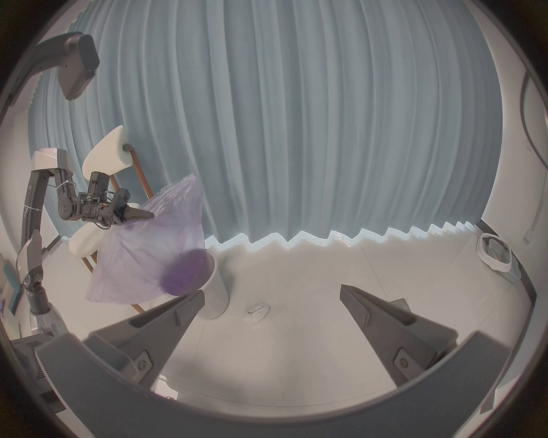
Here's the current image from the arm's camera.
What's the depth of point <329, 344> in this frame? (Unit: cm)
40 cm.
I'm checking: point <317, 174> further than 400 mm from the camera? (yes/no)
Yes.
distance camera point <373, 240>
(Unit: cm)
80 cm.
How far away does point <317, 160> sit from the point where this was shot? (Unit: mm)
612 mm.
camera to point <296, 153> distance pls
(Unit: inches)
24 in.
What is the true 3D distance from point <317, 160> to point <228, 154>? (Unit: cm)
40 cm.
